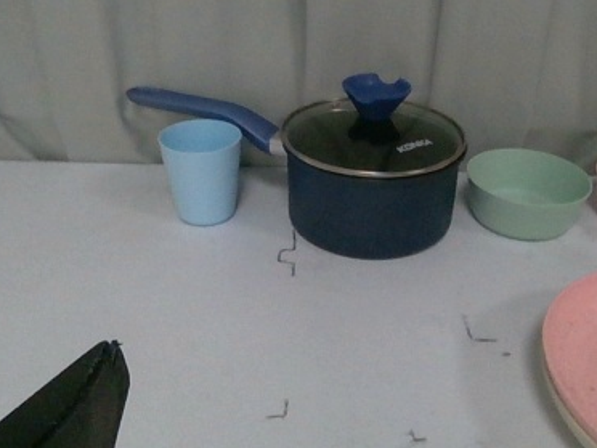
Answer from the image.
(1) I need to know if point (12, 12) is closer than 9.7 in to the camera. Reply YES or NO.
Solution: NO
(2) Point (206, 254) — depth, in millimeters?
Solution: 584 mm
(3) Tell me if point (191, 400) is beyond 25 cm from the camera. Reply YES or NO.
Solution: YES
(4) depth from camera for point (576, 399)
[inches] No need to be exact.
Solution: 16 in
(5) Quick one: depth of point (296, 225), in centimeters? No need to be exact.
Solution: 61 cm
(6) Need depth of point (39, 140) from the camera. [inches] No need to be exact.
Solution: 28 in
